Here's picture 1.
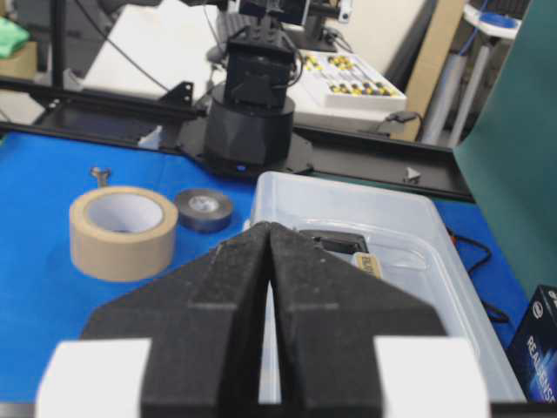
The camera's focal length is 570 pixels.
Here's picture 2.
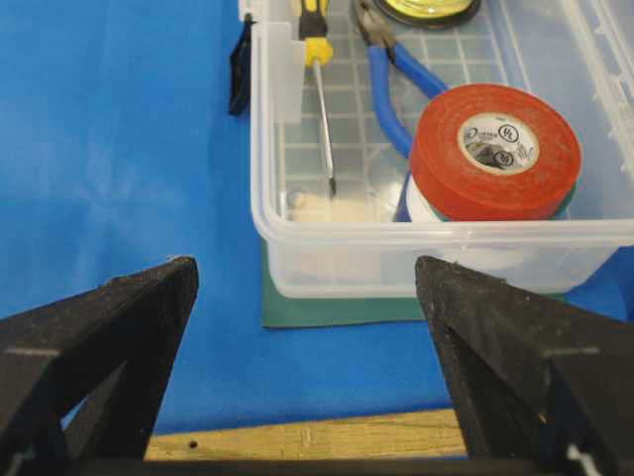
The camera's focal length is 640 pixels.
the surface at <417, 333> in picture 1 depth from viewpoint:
80 mm
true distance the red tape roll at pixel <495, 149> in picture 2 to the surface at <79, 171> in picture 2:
239 mm
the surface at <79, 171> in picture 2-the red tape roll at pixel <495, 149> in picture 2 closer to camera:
the red tape roll at pixel <495, 149> in picture 2
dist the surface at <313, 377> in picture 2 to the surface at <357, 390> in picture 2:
22 mm
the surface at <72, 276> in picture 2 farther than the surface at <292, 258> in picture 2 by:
54 mm
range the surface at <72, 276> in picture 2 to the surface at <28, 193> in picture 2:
65 mm
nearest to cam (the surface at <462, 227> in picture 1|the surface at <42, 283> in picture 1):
the surface at <42, 283> in picture 1
